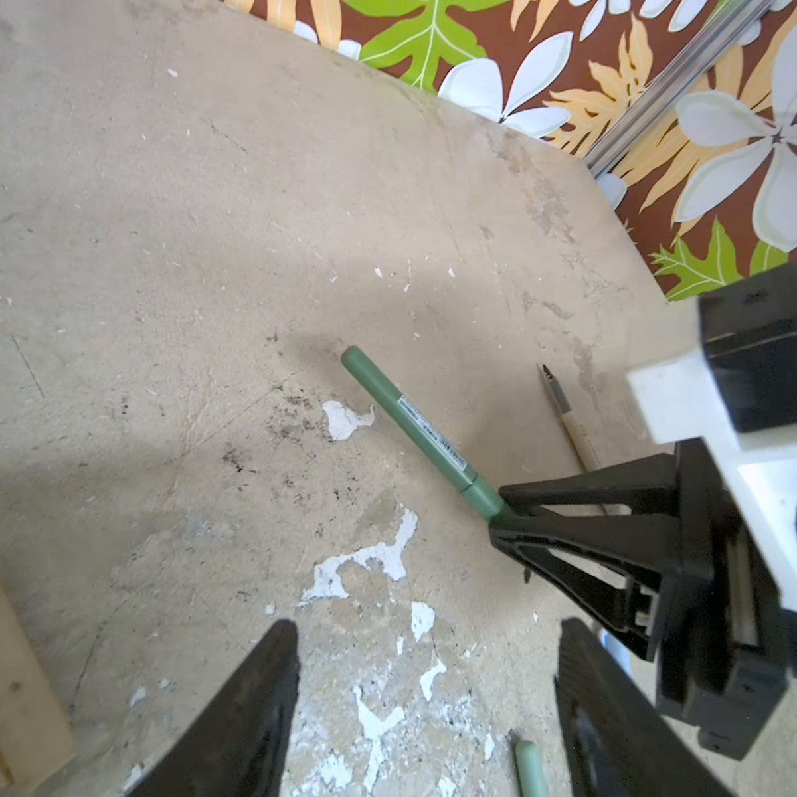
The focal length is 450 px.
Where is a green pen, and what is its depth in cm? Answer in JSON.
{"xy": [455, 469], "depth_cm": 20.3}
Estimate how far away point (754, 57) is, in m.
0.581
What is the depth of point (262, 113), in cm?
30.3
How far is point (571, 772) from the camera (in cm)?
8.5
